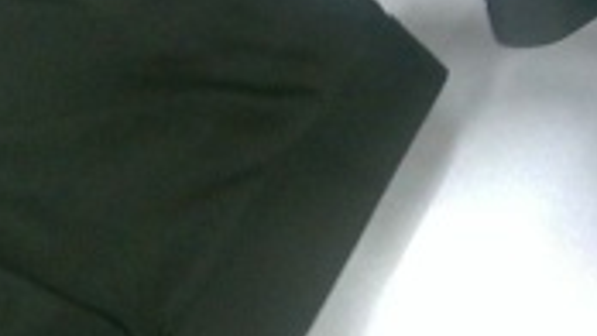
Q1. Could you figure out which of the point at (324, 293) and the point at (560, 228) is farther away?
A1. It's the point at (560, 228).

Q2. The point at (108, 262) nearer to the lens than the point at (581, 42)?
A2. yes

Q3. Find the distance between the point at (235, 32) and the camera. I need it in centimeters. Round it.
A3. It's 24 cm away.

